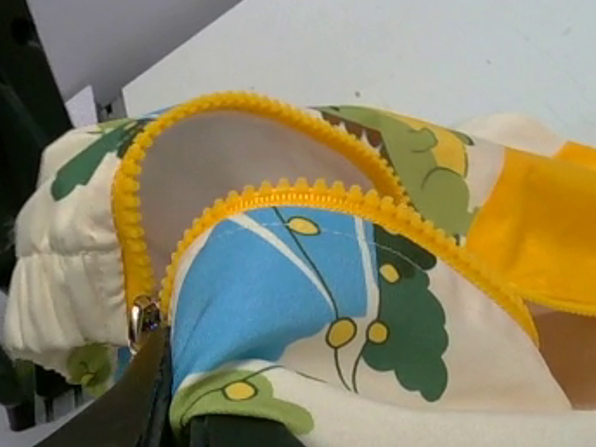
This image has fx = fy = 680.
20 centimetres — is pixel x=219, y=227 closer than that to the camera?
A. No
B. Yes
B
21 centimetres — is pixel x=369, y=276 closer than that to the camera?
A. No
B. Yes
B
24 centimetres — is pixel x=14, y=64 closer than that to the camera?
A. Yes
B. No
A
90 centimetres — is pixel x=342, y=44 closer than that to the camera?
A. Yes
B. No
A
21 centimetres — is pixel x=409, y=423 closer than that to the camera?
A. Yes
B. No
A
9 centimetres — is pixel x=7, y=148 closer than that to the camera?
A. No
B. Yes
A
